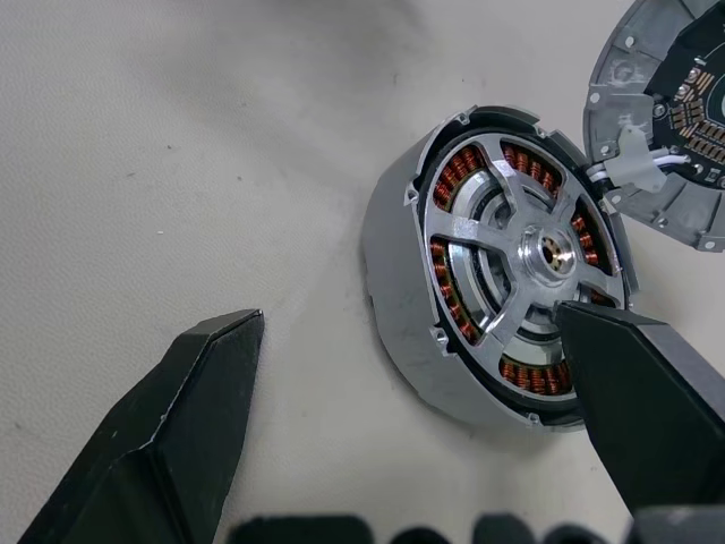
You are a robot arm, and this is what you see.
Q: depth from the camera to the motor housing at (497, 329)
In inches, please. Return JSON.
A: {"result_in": 4.0}
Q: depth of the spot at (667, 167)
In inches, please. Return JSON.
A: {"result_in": 5.2}
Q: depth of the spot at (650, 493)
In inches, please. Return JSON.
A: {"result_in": 2.7}
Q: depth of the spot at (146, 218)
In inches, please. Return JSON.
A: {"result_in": 3.7}
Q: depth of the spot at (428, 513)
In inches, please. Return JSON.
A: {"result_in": 4.2}
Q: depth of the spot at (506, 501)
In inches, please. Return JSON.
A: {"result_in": 4.6}
